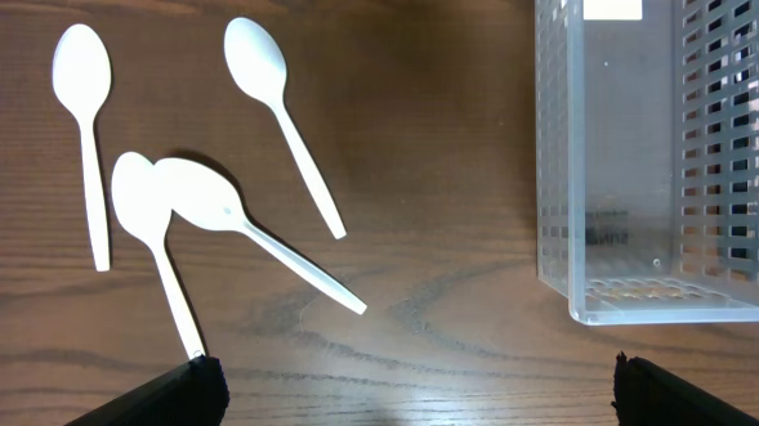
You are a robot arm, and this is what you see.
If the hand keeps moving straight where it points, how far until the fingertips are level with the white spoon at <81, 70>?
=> About 23.0 cm
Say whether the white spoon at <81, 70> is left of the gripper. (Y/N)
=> Y
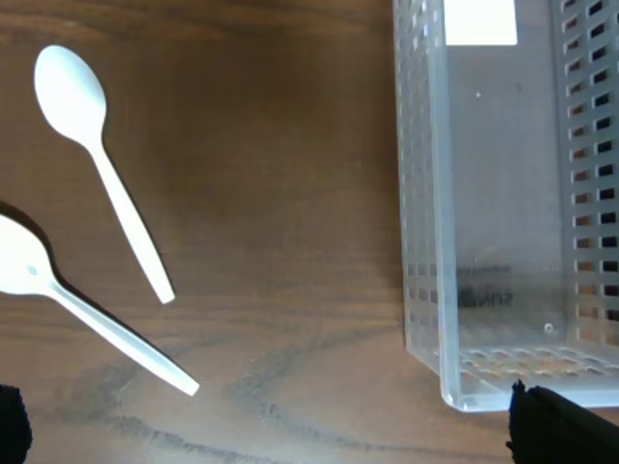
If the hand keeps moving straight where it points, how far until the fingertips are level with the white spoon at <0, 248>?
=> About 19.0 cm
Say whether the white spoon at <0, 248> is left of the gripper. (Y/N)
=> Y
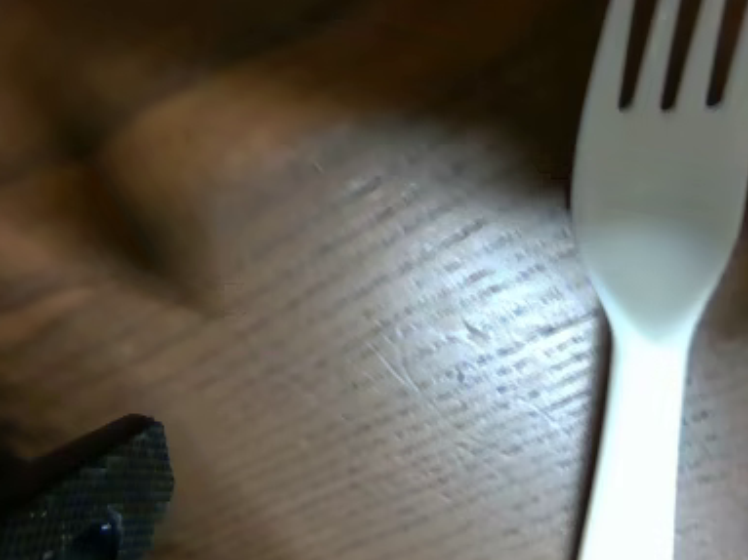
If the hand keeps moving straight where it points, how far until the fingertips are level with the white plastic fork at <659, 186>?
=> About 2.2 cm
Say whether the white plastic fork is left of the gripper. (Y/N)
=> N
